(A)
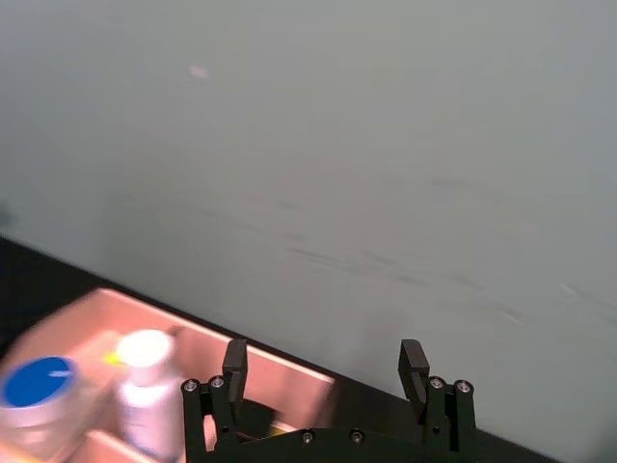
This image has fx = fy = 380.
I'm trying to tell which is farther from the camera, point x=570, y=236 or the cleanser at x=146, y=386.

point x=570, y=236

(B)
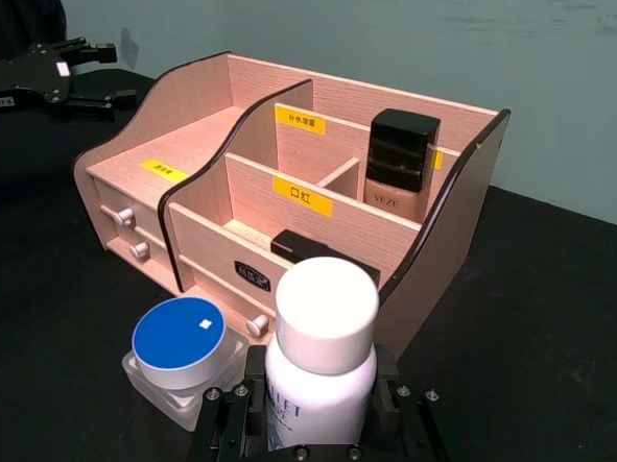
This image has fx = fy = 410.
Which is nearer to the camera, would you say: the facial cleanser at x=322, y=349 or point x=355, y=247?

the facial cleanser at x=322, y=349

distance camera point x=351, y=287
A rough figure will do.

roughly 13cm

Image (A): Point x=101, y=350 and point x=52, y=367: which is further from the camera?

point x=101, y=350

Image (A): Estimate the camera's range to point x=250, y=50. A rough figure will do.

roughly 42cm

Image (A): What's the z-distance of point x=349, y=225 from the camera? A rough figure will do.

roughly 45cm

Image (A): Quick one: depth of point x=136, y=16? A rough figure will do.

roughly 46cm

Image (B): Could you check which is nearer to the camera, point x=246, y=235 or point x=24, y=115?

point x=246, y=235

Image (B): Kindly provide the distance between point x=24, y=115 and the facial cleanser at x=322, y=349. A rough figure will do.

roughly 73cm

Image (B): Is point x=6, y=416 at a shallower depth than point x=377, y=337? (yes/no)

no

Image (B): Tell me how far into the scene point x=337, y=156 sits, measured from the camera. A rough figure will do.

roughly 32cm

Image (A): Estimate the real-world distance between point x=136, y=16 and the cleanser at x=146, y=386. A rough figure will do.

roughly 43cm

